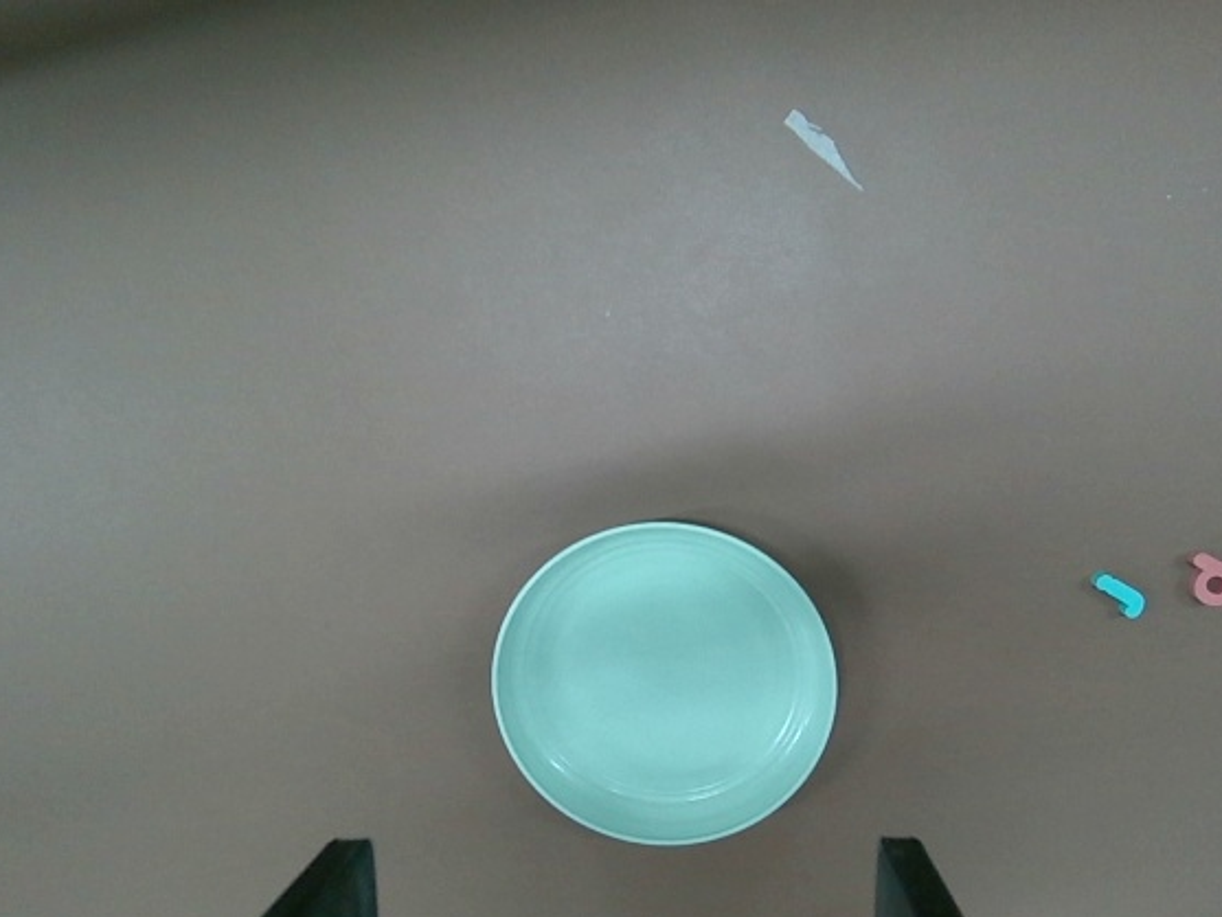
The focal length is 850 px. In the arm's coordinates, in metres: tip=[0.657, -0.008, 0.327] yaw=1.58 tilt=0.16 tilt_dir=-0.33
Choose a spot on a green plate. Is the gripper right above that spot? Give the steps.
Green plate: pixel (663, 678)
Where the gripper would land: (695, 505)
Offset right in the image ≈ -0.020 m
Offset up in the image ≈ -0.102 m
Image right, in the arm's axes = (cos(yaw), sin(yaw)) = (cos(1.58), sin(1.58)) = (-0.009, 1.000)
Image up, in the arm's axes = (-sin(yaw), cos(yaw)) = (-1.000, -0.009)
Move = offset right × image right + offset up × image up = -0.020 × (-0.009, 1.000) + (-0.102) × (-1.000, -0.009) = (0.102, -0.019) m
Target = tip + move = (0.657, -0.008) + (0.102, -0.019) = (0.759, -0.027) m
Distance to move = √(0.102² + (-0.019)²) = 0.104 m
Lined up (within 0.02 m)? 0.104 ≥ 0.02, so no
